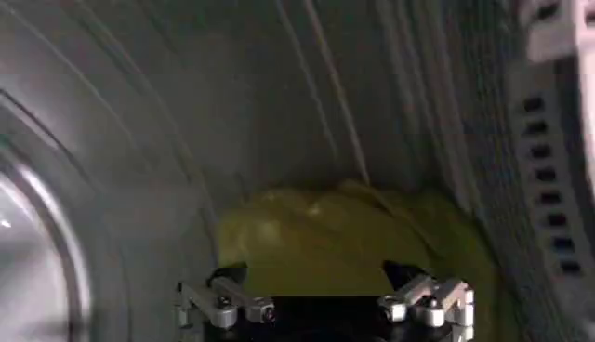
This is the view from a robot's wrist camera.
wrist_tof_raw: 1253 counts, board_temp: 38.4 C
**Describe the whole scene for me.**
The camera is looking into a dim, curved metallic space that looks like the inside of a drum, with a pale slotted strip on the right. A crumpled fabric-like item lies at the bottom, just past the open gripper. Part of a shiny round rim shows at the left edge.

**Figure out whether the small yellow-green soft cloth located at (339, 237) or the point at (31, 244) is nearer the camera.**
The small yellow-green soft cloth located at (339, 237).

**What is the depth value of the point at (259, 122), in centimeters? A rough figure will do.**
Its depth is about 33 cm.

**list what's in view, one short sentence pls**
A crumpled yellow-green cloth, a grey curved metal interior, a pale slotted strip, a shiny round rim and the gripper are in view.

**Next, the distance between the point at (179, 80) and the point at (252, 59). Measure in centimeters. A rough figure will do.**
About 8 cm.

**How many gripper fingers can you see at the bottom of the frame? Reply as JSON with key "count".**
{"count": 2}

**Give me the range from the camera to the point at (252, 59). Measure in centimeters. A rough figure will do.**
30 cm.

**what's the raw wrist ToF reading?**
The raw wrist ToF reading is 1253 counts.

